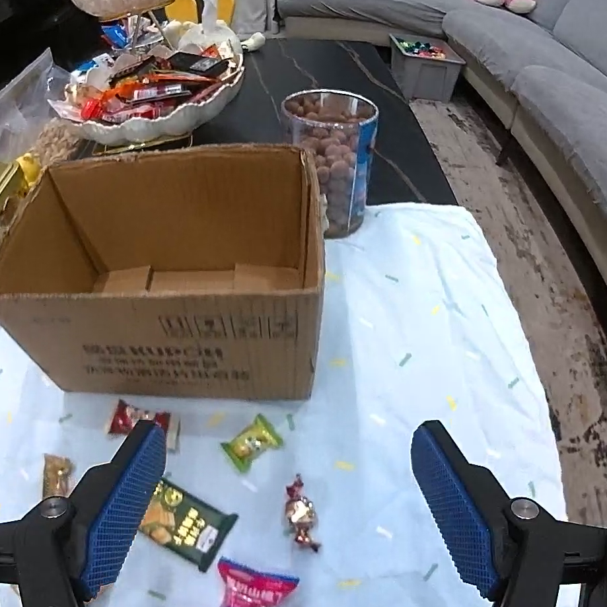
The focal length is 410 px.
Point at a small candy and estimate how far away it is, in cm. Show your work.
Pixel: (258, 435)
Edge pixels: (230, 459), (273, 427)
Apparent size = sqrt((273 - 230)^2 + (459 - 427)^2) = 54 px
True size: about 4.3 cm
Depth = focal length * true size / apparent size = 410 * 4.3 / 54 = 32.6 cm
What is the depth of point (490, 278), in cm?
41.4
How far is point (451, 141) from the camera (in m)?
1.302
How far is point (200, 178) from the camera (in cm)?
31.8
